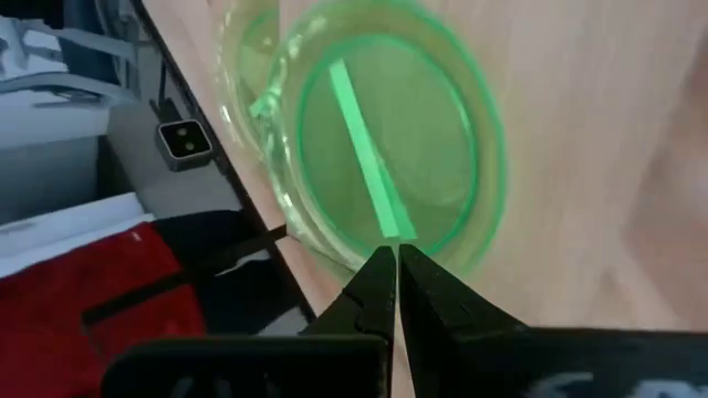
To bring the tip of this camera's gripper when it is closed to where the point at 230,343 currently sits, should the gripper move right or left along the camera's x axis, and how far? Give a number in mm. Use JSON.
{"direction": "left", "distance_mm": 23}

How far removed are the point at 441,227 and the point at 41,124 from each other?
3980 mm

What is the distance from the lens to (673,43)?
11.3 cm

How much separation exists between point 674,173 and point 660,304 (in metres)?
0.052

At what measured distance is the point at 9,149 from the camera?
2.958 m

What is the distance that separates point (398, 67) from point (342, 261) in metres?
0.130

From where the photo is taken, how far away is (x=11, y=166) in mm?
3020

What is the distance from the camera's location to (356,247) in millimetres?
231

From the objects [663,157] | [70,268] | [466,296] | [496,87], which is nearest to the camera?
[466,296]

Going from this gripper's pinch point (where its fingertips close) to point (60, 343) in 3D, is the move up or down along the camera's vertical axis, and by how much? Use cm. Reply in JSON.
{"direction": "down", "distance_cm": 20.9}

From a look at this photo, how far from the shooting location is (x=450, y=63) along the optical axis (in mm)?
159

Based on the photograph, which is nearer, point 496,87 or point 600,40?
point 600,40

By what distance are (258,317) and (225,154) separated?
1.597 feet

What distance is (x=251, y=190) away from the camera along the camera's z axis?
1.234ft

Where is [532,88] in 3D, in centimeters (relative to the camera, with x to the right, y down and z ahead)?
(6.8, -4.4, 14.1)

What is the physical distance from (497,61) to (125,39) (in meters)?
1.856

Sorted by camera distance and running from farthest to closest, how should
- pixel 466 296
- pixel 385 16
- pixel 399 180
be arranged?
1. pixel 399 180
2. pixel 385 16
3. pixel 466 296

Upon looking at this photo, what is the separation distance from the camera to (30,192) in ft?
10.574

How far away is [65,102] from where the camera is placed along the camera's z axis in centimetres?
153.7

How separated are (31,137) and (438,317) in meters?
4.104

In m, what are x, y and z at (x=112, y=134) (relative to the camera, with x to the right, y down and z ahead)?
(-2.154, -0.571, 3.077)

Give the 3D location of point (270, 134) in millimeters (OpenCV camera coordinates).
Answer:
(-65, -47, 258)

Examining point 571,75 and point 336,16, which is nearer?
point 571,75

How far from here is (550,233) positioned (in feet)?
0.499

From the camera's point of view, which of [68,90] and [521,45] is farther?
[68,90]

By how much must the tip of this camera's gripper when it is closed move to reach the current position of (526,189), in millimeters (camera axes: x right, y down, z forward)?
(60, -23, 44)

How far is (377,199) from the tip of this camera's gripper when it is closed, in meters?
0.105
